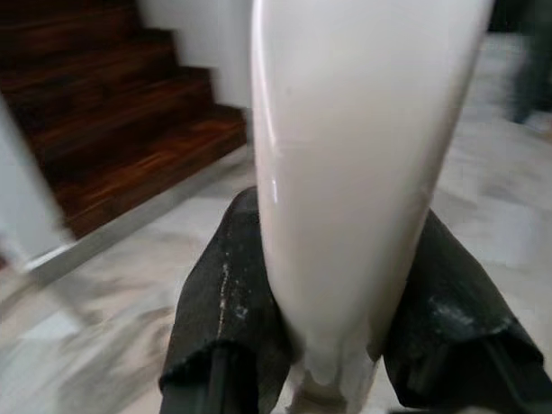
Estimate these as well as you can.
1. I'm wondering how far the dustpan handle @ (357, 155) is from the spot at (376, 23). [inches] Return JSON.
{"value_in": 0.9}
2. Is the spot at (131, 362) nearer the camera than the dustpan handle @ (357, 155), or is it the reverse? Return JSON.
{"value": "dustpan handle @ (357, 155)"}
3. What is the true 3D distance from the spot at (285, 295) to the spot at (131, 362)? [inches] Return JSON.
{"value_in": 39.4}
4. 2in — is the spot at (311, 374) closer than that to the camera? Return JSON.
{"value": false}
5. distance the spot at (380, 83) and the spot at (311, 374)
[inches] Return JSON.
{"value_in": 2.2}
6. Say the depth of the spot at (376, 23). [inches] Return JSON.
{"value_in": 2.5}
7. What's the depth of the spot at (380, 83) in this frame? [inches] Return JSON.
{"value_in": 2.6}
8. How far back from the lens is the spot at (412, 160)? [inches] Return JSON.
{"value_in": 2.8}
